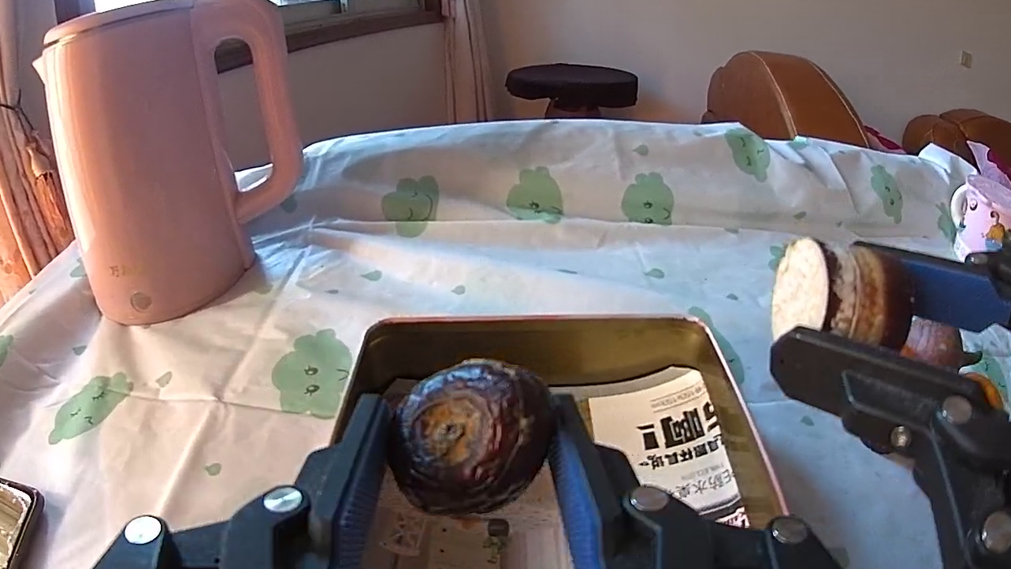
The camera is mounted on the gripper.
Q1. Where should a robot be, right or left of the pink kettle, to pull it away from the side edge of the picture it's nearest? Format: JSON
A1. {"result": "right"}

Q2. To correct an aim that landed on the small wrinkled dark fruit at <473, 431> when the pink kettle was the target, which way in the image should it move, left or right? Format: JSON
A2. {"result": "left"}

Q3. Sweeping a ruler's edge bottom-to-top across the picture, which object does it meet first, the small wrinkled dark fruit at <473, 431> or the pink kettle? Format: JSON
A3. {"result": "the small wrinkled dark fruit"}

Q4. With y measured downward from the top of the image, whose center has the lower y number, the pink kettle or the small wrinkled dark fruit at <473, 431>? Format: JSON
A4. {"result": "the pink kettle"}

